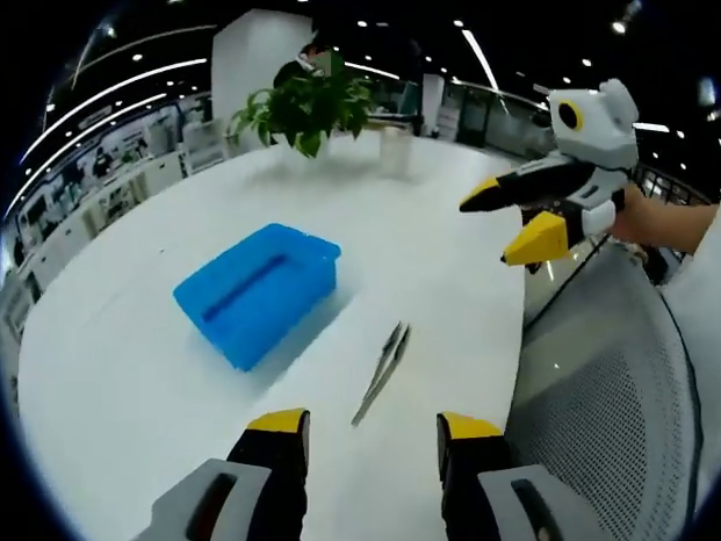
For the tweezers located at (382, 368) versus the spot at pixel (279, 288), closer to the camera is the tweezers located at (382, 368).
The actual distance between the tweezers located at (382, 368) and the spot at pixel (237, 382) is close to 14.3 cm.
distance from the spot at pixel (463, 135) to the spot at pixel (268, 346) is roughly 650.2 cm
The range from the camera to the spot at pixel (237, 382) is 19.6 cm.
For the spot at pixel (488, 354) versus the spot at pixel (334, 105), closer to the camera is the spot at pixel (488, 354).
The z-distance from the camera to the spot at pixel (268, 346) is 22.3 cm.
